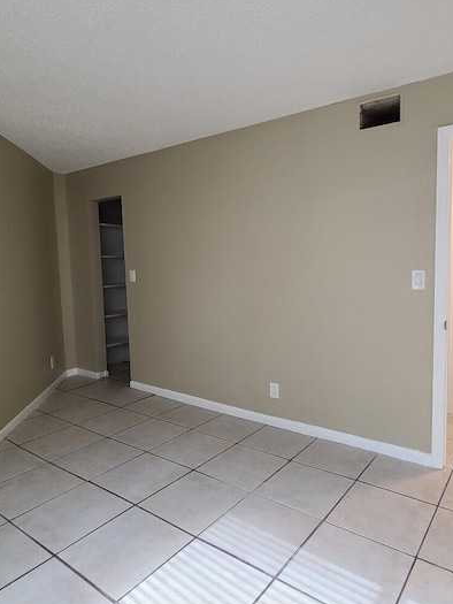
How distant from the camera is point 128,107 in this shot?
2.73 meters

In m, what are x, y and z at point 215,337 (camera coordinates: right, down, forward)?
(-0.08, 0.30, 3.47)

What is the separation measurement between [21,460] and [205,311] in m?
1.70

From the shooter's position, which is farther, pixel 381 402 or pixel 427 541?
pixel 381 402

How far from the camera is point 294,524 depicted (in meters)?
1.98

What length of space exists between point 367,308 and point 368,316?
0.18ft

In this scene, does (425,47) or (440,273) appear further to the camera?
(440,273)

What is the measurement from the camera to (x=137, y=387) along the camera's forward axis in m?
4.24

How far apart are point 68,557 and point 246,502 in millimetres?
879

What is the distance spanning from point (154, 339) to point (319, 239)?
1983 millimetres

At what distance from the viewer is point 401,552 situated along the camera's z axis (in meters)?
1.74

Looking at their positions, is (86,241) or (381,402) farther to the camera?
(86,241)

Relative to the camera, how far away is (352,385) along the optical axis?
107 inches

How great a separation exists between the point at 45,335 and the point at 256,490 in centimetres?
277

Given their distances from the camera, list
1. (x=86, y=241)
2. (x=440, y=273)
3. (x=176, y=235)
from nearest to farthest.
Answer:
(x=440, y=273), (x=176, y=235), (x=86, y=241)

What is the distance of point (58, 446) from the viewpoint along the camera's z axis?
9.80 ft

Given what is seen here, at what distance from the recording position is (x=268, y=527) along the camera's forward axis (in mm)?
1970

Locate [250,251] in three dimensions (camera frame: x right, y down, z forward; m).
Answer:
(0.20, -0.40, 3.14)

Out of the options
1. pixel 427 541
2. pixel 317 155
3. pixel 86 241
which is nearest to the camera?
pixel 427 541

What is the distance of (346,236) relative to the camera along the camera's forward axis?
8.68 feet

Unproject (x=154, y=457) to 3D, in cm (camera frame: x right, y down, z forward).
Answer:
(-47, 104, 274)

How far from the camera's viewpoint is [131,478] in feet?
8.18

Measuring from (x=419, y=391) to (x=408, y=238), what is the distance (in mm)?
954
